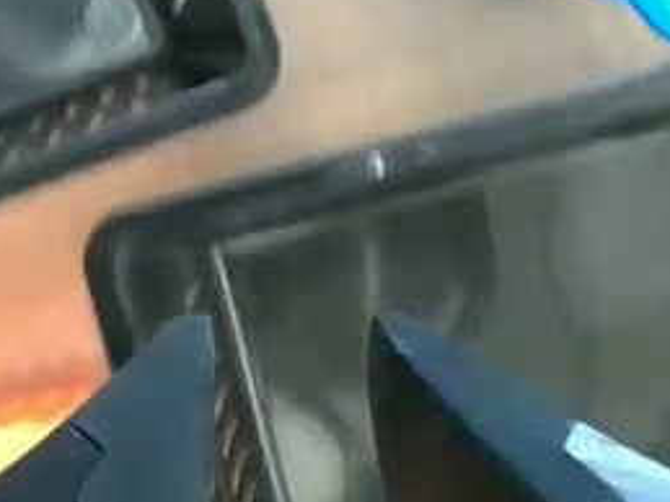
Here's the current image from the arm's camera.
Is it point (554, 244) or point (459, 386) that's farther from the camera? Answer in a sentence.
Answer: Checking point (554, 244) against point (459, 386), the farther from the camera turns out to be point (554, 244).
Is it point (570, 143) or point (172, 407) that's farther from the camera? Answer in a sentence.
Answer: Checking point (570, 143) against point (172, 407), the farther from the camera turns out to be point (570, 143).
Tell me the distance between the camera and point (63, 236). Answer in a sentence.
Answer: The camera's distance to point (63, 236) comes out to 170 mm.
What's the depth to point (464, 53)? Answer in a sentence.
Answer: Seen from the camera, point (464, 53) lies at a depth of 174 mm.
From where this photo was taken, how far away is point (347, 316)? Answer in a sentence.
Answer: Looking through the camera, point (347, 316) is about 181 mm away.
what is distance between point (570, 143) and point (347, 316)
Answer in a sentence.
Answer: The straight-line distance between point (570, 143) and point (347, 316) is 58 mm.
